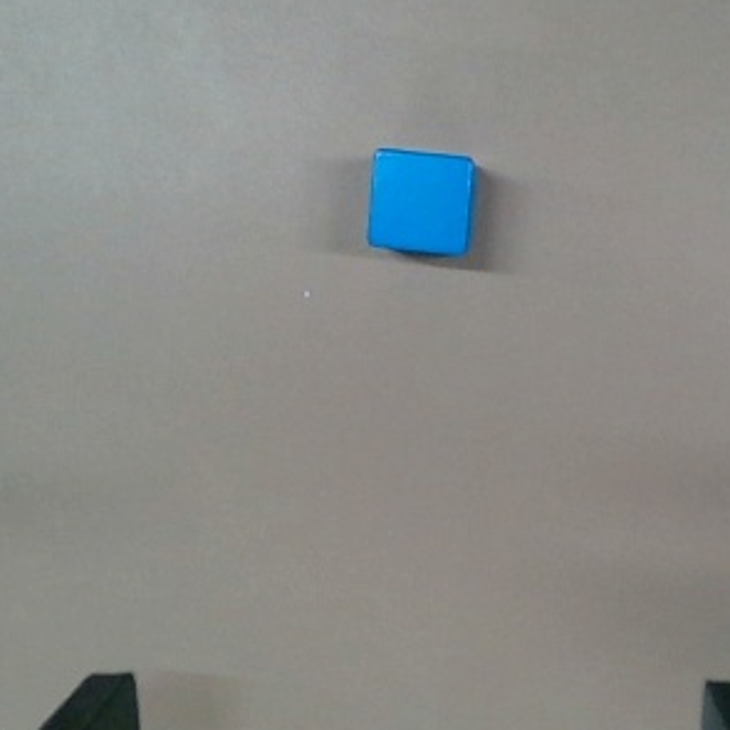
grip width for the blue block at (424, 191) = 4.9 centimeters
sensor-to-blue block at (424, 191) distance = 47.9 centimeters
